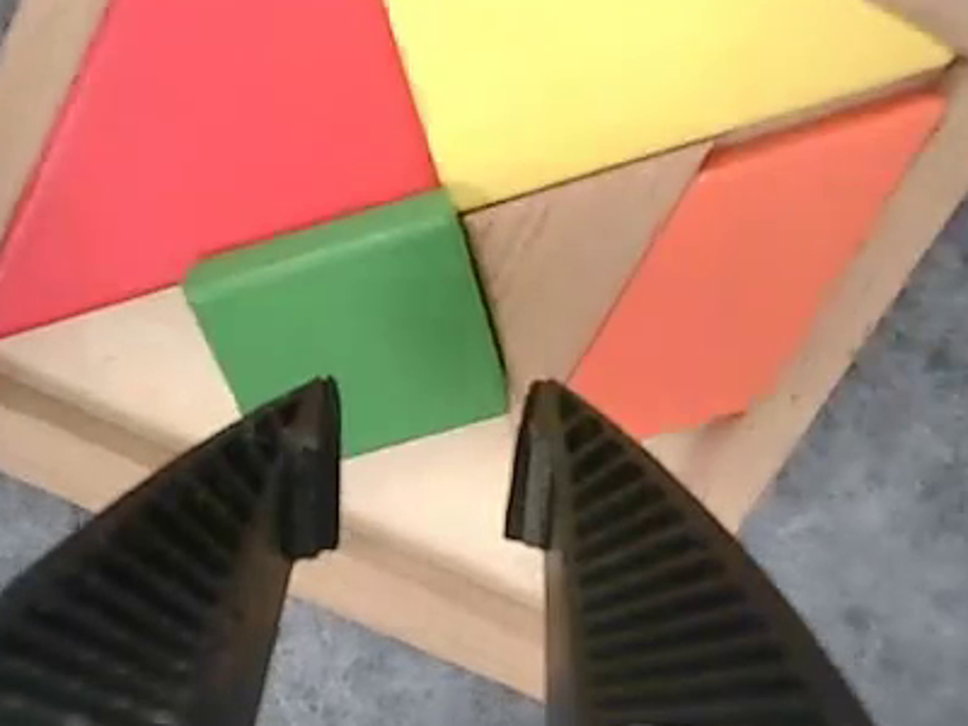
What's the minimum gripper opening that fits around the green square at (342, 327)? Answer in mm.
37

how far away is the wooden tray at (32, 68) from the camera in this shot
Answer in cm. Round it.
14

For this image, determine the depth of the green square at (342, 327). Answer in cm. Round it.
15

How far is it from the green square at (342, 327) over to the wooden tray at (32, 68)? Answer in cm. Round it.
5

